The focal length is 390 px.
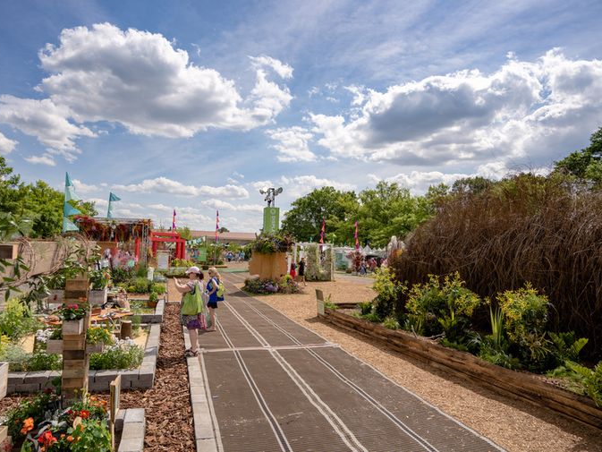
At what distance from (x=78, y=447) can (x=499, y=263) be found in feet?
25.8

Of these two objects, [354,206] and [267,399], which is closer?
[267,399]

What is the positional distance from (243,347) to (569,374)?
17.7 ft

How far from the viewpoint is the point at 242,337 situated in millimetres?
8810

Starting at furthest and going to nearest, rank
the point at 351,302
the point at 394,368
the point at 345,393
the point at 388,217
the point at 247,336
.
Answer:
the point at 388,217, the point at 351,302, the point at 247,336, the point at 394,368, the point at 345,393

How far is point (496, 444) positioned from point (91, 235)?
18285 millimetres

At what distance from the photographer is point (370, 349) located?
27.6 ft

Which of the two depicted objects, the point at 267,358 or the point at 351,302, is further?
the point at 351,302

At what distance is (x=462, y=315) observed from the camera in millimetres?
8453

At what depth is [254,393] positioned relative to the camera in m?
5.52

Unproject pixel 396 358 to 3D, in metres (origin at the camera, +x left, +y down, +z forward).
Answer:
(-1.85, 2.61, 7.83)

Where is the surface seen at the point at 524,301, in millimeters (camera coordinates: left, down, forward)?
(-3653, 1244, 6800)

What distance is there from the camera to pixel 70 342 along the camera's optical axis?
12.4ft

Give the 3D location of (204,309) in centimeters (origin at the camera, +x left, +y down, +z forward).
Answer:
(219, 188, 849)

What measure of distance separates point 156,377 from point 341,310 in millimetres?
7062

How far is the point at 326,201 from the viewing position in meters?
61.4

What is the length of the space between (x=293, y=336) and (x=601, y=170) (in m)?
18.9

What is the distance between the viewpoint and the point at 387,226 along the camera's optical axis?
41320mm

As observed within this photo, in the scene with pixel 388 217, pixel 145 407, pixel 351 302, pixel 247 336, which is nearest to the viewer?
pixel 145 407

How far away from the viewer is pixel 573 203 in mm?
7640

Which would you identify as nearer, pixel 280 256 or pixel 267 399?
pixel 267 399

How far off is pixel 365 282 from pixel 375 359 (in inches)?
718
